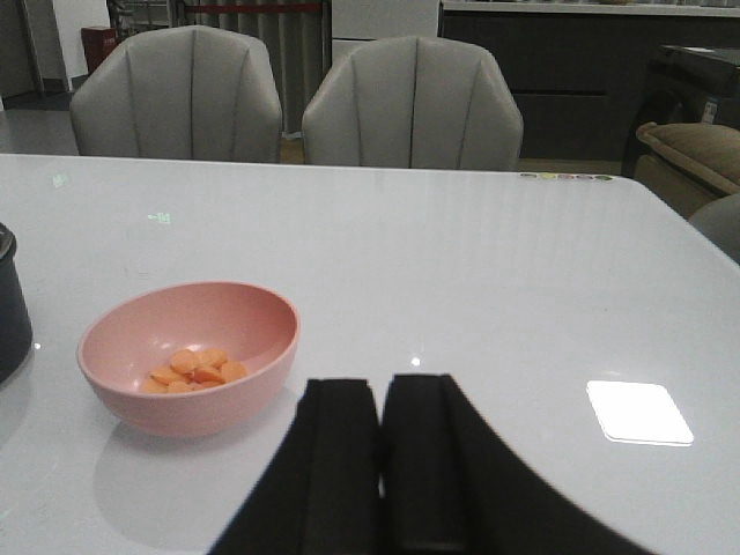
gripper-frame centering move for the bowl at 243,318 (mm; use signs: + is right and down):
(-96, 114)
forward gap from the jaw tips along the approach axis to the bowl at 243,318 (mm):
281
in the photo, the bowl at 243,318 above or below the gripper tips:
above
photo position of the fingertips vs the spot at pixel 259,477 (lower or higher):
higher
